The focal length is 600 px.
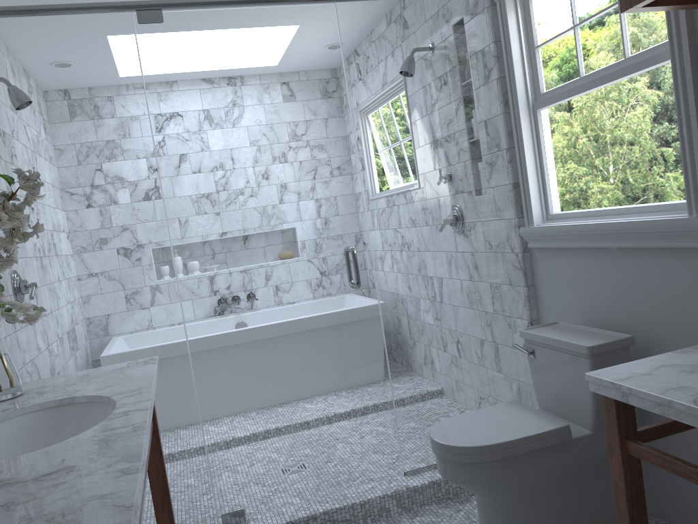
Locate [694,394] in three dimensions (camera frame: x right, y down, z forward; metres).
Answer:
(0.80, 0.30, 1.39)

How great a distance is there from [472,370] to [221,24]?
4503 millimetres

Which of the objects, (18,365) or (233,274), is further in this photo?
(233,274)

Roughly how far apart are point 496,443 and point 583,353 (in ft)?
1.44

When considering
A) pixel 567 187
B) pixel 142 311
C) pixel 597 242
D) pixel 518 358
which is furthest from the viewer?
pixel 567 187

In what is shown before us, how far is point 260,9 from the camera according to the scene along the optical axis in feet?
21.6

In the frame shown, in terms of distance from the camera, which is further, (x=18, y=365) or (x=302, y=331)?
(x=302, y=331)

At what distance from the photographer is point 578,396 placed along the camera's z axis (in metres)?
2.20

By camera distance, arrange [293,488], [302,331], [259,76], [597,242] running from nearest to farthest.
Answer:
[597,242] → [293,488] → [302,331] → [259,76]

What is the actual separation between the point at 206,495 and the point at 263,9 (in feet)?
16.3

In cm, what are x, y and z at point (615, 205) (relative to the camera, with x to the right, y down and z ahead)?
(579, -122, 1312)

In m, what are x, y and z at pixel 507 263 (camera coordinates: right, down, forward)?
(1.43, 0.02, 5.46)

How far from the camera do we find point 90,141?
6.86m

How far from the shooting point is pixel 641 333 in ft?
7.25

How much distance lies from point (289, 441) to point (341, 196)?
3.14m

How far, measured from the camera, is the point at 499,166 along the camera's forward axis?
5.81 metres

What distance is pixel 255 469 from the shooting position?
179 inches

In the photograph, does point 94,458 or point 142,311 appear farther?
point 142,311

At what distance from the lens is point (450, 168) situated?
19.8ft

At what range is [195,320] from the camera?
625 cm

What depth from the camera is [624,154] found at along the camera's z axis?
13031 millimetres

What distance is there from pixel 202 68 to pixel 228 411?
4.08 meters
